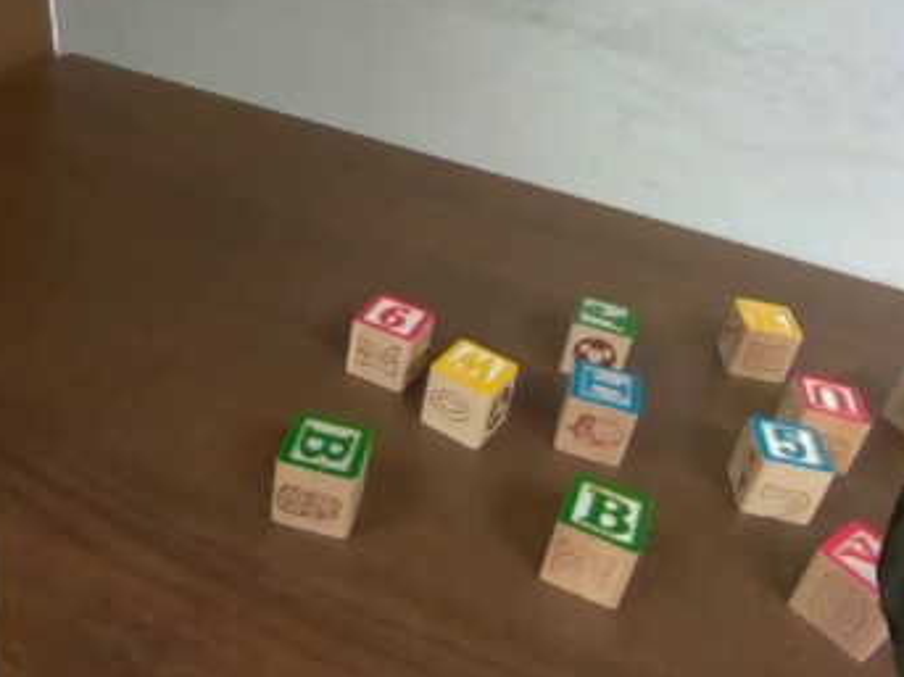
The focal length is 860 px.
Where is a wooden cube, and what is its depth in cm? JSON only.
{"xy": [784, 462], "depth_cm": 34.9}
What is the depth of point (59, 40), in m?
0.745
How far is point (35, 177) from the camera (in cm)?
53.5
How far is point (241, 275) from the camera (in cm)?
46.9
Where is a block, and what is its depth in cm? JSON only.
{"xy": [602, 528], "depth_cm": 30.0}
